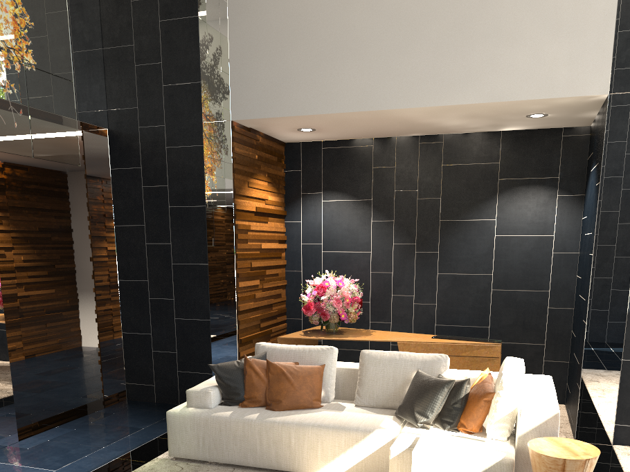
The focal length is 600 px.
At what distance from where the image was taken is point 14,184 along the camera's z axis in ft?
29.4

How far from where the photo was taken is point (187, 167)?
6125 mm

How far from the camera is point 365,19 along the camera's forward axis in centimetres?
558

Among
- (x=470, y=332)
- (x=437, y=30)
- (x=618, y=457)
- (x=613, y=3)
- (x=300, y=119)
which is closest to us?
(x=618, y=457)

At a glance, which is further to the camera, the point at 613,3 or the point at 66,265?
the point at 66,265

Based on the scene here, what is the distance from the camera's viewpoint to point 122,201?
6.37 meters

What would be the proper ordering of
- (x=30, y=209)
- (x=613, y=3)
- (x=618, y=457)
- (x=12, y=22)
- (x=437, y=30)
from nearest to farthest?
(x=12, y=22), (x=618, y=457), (x=613, y=3), (x=437, y=30), (x=30, y=209)

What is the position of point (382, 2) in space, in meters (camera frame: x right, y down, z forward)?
(0.56, -1.88, 5.53)

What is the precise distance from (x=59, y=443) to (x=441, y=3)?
190 inches

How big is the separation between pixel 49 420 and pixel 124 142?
284 centimetres

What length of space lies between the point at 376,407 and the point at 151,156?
344cm

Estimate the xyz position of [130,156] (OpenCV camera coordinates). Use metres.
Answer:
(-1.84, -0.76, 6.34)

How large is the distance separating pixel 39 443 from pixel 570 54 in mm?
5333

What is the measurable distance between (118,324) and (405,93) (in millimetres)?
3681

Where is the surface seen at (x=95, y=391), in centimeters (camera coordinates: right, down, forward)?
(-256, 178, 676)

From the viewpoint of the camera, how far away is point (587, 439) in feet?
15.9

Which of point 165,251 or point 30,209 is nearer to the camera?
point 165,251

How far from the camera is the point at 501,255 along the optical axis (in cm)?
638

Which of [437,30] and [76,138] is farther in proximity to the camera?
[437,30]

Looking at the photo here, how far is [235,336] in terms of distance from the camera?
234 inches

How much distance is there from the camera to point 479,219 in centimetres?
647

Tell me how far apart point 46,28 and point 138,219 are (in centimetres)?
223

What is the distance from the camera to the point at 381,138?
6827mm
